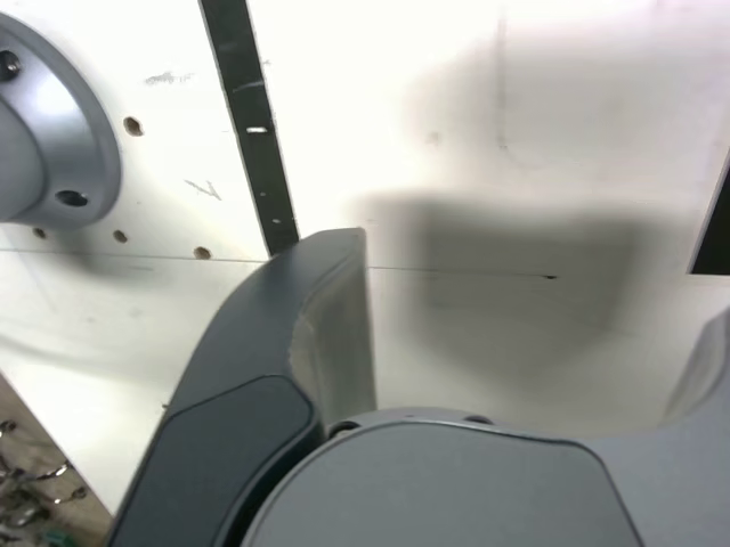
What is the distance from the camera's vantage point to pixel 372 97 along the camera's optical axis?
174mm

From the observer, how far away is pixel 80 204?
22.2 centimetres

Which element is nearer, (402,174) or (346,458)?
(346,458)

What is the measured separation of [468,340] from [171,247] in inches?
6.59

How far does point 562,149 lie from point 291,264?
0.121m

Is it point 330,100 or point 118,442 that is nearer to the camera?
point 330,100

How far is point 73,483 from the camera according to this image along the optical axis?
220.6 cm

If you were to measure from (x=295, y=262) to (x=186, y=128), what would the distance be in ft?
0.435

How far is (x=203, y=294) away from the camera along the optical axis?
25.9 centimetres

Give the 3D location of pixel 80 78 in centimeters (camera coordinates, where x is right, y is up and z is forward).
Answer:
(-12.6, 8.8, 19.7)

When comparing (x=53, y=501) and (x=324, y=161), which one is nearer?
(x=324, y=161)

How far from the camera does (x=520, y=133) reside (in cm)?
16.8

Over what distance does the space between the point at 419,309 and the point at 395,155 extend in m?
0.081

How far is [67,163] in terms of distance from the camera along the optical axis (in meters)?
0.206

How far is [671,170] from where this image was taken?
0.162 meters

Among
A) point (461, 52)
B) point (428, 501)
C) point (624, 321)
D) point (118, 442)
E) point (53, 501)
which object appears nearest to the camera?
point (428, 501)

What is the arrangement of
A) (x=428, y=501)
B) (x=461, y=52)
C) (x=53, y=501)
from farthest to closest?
(x=53, y=501)
(x=461, y=52)
(x=428, y=501)

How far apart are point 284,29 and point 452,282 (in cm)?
12.9

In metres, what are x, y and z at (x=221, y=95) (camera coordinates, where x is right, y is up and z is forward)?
(-0.059, 0.076, 0.188)

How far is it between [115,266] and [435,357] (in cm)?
19.4

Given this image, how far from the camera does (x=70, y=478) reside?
2.178 meters

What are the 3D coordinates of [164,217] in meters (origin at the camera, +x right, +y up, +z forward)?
(-0.103, 0.030, 0.233)

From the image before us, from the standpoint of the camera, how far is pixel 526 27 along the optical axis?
148mm
